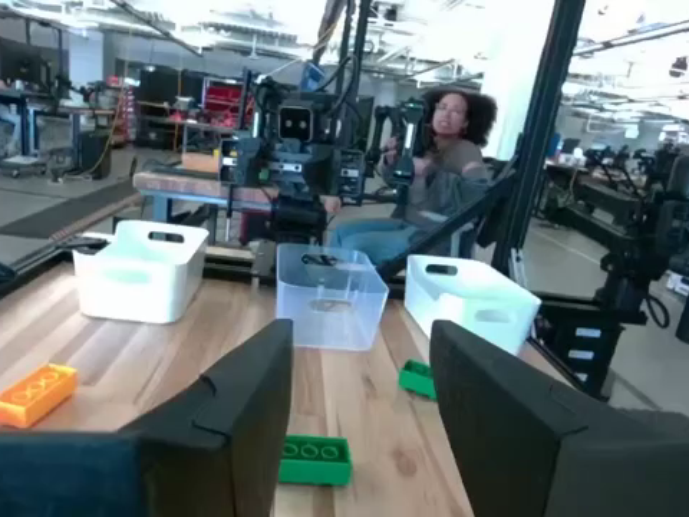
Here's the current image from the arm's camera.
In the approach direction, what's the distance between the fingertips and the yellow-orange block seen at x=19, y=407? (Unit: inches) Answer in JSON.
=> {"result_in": 8.1}
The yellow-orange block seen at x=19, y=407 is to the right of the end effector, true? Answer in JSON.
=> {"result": false}
